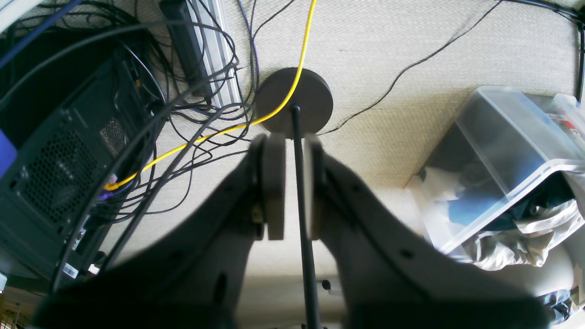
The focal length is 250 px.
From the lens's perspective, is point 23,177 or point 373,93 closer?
point 23,177

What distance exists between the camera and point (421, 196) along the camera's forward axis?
937mm

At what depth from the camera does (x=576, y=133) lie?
61.2 cm

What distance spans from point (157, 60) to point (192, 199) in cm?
59.8

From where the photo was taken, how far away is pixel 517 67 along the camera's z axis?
2.142 feet

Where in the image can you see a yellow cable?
(302, 60)

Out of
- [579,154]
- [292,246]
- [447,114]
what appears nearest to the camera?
[579,154]

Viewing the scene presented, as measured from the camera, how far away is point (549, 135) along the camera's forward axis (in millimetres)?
577

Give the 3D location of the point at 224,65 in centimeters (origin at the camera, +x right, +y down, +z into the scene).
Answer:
(-16.0, -23.1, 57.8)

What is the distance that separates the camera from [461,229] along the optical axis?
2.510ft

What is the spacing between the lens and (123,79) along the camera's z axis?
48.9cm

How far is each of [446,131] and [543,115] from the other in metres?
0.227

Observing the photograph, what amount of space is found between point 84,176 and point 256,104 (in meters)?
0.408

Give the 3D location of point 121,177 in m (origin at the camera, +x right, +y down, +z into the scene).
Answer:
(-0.346, 0.024, 0.500)

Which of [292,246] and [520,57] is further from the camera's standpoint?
[292,246]

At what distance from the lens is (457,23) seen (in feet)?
1.857

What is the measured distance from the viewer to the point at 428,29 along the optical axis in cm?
57.4

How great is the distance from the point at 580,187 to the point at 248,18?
84.8 cm
